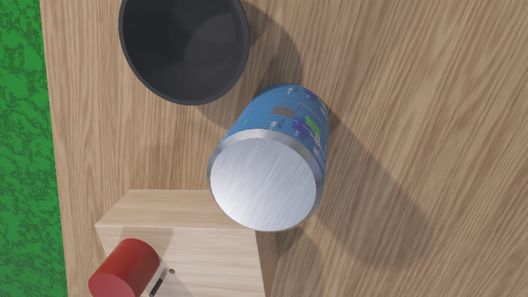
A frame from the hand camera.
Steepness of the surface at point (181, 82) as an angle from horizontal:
64 deg
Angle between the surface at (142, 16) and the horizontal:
66 deg
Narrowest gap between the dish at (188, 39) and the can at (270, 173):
18 mm
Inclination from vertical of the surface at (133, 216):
0 deg
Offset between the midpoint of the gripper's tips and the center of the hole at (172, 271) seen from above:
182 mm
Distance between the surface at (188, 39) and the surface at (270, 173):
152 mm
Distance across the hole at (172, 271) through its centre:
7 mm
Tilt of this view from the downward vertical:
27 deg
